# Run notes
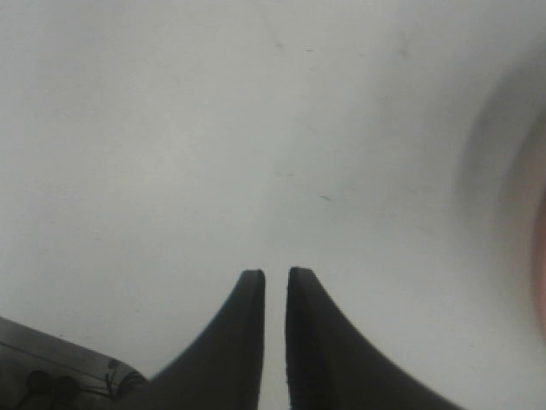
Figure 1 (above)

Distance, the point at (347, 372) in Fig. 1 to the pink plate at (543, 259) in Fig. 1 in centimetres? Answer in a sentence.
It comes to 19.6 cm.
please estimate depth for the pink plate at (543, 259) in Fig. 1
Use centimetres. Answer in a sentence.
The pink plate at (543, 259) in Fig. 1 sits about 22.3 cm away.
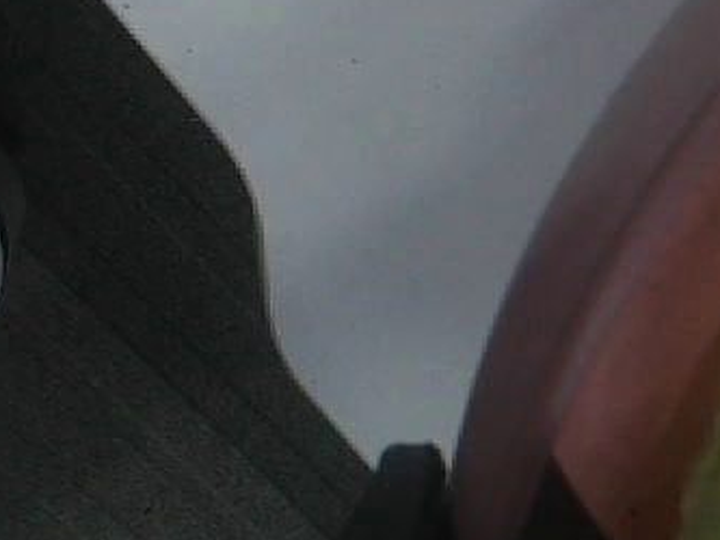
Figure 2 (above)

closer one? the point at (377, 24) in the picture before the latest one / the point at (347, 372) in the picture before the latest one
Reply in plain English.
The point at (347, 372) in the picture before the latest one.
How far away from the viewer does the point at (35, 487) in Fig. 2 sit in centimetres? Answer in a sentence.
The point at (35, 487) in Fig. 2 sits about 116.7 cm away.
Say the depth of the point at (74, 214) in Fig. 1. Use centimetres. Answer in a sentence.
It's 24.7 cm away.
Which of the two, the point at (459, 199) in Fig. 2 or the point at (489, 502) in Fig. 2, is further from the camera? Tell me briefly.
The point at (459, 199) in Fig. 2.
